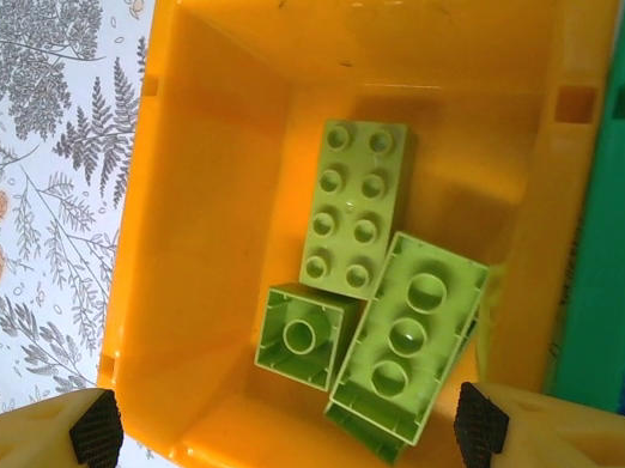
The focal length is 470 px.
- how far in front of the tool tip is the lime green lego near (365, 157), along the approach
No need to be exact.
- 9 centimetres
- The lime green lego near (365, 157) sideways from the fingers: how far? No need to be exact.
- 3 centimetres right
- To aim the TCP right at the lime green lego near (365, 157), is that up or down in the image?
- up
